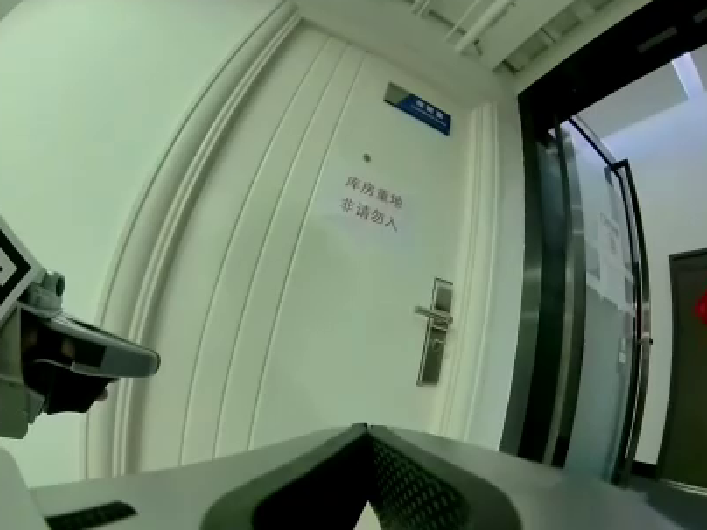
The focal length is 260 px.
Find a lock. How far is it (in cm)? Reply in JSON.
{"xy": [436, 331], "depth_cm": 77.1}
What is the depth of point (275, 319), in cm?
61.2
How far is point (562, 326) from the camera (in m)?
0.813
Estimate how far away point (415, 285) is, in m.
0.766
